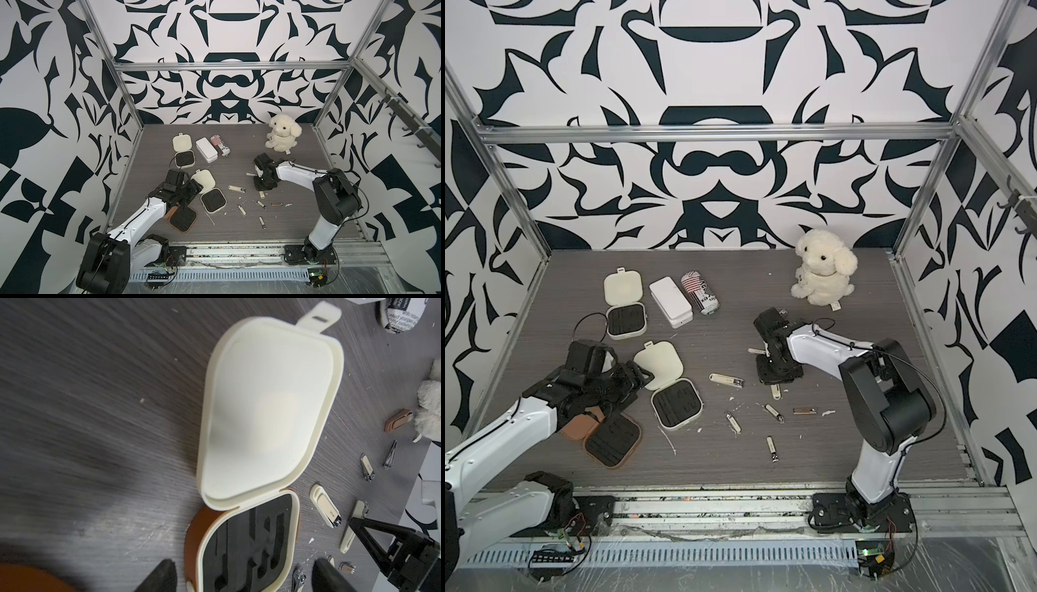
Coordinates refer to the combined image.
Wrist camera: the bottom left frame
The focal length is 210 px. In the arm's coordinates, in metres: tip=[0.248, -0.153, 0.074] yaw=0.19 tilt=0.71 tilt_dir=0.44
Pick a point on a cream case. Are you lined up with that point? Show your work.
Cream case: pixel (246, 564)
Spot straight below the gripper: (183, 513)
Gap right in the image ≈ 0.042 m
Gap up in the image ≈ -0.053 m
Image right, in the arm's axes = (cos(yaw), sin(yaw)) = (cos(0.19), sin(0.19)) = (0.982, 0.189)
Image up, in the arm's axes = (-sin(yaw), cos(yaw)) = (-0.189, 0.982)
Move = gap right × image right + gap up × image up = 0.042 × (0.982, 0.189) + (-0.053) × (-0.189, 0.982) = (0.051, -0.044) m
New position = tip + move = (0.248, -0.153) + (0.051, -0.044) = (0.299, -0.197) m
Length of the move = √(0.051² + (-0.044)²) = 0.067 m
Lined up (within 0.02 m)? 0.067 ≥ 0.02, so no
